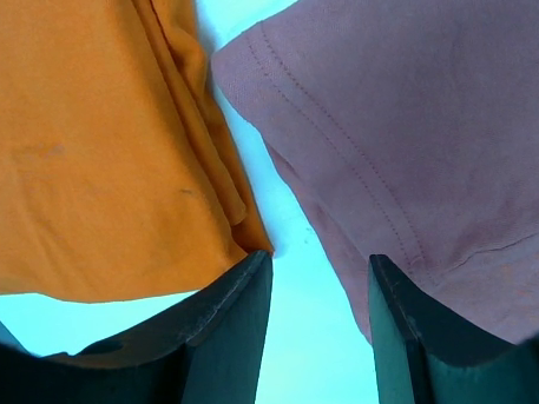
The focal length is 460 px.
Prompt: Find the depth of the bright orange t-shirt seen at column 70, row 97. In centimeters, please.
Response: 16.7 cm.

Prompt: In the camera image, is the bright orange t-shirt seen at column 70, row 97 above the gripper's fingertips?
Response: Yes.

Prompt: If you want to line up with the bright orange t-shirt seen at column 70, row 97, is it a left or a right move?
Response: Left.

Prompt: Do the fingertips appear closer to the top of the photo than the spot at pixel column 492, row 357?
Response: Yes.

